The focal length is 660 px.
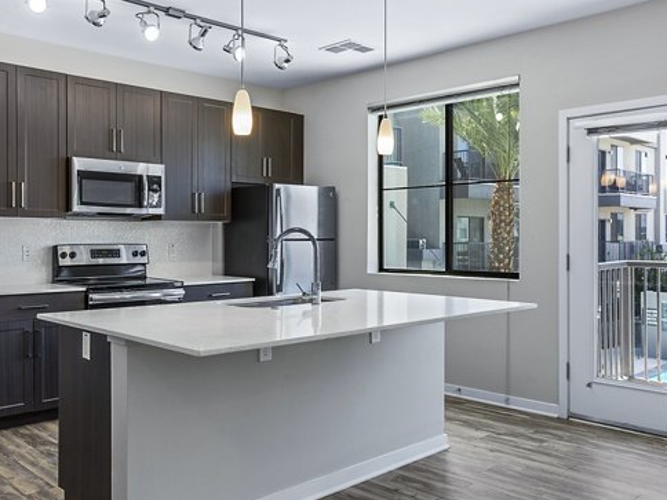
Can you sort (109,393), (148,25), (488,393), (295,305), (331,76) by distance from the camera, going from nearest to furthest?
1. (109,393)
2. (295,305)
3. (148,25)
4. (488,393)
5. (331,76)

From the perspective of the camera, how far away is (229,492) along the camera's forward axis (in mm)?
2784

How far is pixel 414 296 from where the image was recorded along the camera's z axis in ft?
12.3

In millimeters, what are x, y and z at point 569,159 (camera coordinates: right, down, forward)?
(1569, -604, 4342)

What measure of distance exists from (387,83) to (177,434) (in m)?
3.71

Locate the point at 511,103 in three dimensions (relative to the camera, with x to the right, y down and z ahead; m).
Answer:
(1.31, -1.08, 4.81)

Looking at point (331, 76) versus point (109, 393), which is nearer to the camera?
point (109, 393)

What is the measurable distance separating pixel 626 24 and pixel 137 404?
3.61 m

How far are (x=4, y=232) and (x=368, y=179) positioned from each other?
9.37ft

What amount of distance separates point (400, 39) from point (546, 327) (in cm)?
228

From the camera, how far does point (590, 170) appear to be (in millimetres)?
4249

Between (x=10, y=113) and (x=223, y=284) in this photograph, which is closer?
(x=10, y=113)

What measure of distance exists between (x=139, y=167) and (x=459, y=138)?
8.15 ft

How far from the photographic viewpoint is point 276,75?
5844 mm

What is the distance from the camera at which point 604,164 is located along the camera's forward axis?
4.21 m

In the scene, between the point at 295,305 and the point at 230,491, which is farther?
the point at 295,305

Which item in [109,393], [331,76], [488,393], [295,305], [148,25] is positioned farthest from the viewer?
[331,76]

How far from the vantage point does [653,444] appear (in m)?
3.84

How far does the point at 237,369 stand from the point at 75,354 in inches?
27.6

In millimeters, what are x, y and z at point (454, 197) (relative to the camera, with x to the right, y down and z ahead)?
(954, -415, 5183)

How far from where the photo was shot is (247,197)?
5580mm

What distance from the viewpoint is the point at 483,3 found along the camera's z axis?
400 cm

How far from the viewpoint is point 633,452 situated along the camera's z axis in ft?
12.2
